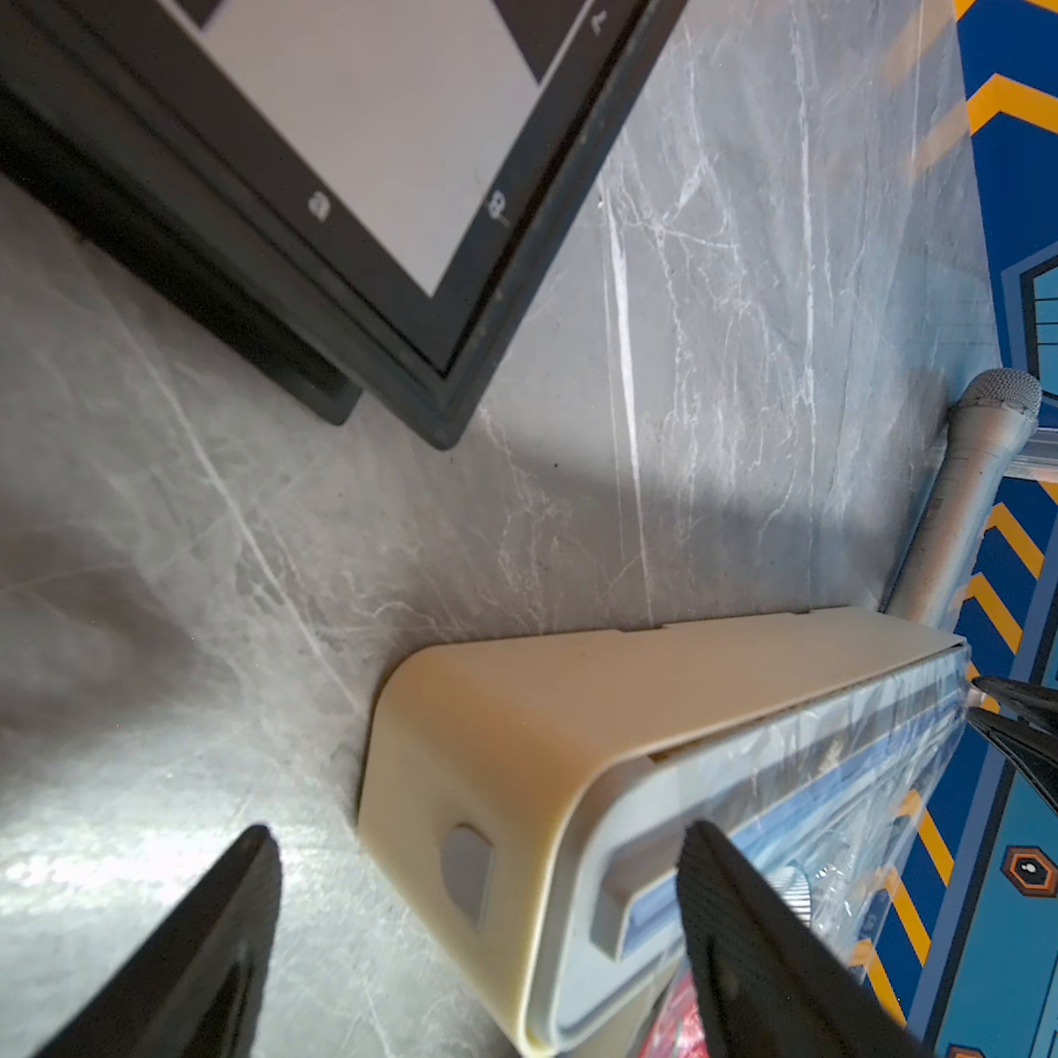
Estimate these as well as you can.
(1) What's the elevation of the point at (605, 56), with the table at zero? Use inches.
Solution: 1.5 inches.
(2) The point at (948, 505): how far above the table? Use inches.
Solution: 0.8 inches.
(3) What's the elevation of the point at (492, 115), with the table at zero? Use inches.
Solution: 1.5 inches.
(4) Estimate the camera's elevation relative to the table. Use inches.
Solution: 4.3 inches.
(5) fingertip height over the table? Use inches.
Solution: 2.0 inches.
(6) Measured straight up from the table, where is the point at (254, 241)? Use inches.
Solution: 1.5 inches.
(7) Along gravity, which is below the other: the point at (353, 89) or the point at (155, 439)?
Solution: The point at (155, 439).
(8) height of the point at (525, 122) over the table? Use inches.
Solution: 1.5 inches.
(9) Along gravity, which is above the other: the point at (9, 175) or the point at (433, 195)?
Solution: The point at (433, 195).
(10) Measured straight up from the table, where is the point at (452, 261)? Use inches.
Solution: 1.5 inches.
